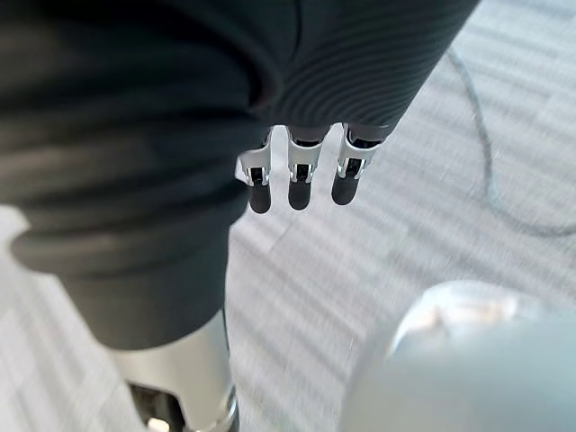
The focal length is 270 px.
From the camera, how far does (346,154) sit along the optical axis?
0.15 m

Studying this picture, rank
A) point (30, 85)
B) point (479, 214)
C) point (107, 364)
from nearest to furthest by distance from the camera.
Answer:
point (30, 85)
point (479, 214)
point (107, 364)

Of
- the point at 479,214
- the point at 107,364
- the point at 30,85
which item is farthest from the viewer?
the point at 107,364

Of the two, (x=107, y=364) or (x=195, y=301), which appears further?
(x=107, y=364)

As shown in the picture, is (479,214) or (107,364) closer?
(479,214)

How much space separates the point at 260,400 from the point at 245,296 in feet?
0.65

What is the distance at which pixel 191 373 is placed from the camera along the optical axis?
2.78 inches

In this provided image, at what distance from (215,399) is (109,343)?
1.35 inches

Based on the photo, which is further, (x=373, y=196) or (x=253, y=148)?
(x=373, y=196)

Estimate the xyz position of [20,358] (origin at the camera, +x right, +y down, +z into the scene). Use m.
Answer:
(-0.782, 0.391, 0.790)

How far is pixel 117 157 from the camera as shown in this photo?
43 millimetres

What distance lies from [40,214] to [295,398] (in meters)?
0.55

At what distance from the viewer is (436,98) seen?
589 millimetres

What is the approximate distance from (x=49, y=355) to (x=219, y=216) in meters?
1.01

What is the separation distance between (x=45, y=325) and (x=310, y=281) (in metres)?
0.82

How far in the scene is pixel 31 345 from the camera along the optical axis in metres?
0.79

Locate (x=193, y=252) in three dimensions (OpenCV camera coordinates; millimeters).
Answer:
(-20, 6, 61)

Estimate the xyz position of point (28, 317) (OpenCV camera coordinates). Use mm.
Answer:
(-792, 280, 833)

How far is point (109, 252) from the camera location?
0.05 metres

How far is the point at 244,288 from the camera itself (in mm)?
607

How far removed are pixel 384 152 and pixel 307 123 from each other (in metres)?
0.56

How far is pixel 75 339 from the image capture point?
0.74 m

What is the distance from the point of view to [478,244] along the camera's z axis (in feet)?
1.55
